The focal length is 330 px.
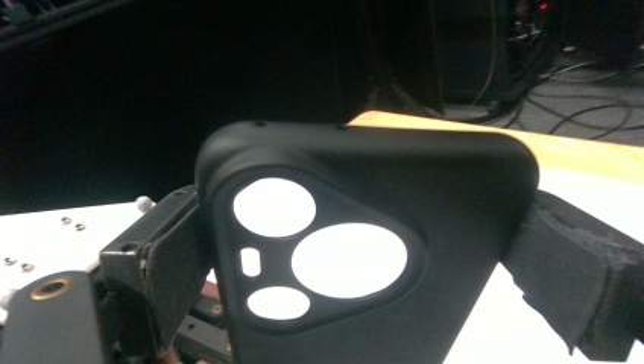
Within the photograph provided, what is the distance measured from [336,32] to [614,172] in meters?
1.238

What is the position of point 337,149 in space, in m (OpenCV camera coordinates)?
(0.004, -0.007, 0.071)

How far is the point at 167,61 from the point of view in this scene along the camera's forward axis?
0.923m

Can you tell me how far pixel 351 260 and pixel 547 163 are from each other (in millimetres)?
422

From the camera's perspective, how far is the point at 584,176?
35.3 cm

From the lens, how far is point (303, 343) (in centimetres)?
9.7

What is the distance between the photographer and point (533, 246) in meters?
0.079

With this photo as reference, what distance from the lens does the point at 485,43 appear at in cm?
132.2

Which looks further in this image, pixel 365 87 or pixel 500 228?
pixel 365 87

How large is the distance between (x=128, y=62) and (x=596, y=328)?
101.6cm

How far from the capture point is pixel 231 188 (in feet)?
0.237

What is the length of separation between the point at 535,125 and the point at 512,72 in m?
0.275

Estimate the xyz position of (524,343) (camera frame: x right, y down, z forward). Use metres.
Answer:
(0.151, 0.121, 0.243)

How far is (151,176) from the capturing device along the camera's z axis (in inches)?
37.40

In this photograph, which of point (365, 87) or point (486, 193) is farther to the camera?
point (365, 87)

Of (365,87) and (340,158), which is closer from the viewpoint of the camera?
(340,158)

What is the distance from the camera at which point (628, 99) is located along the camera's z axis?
1367 mm

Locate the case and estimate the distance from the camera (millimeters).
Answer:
(365,251), 82 millimeters
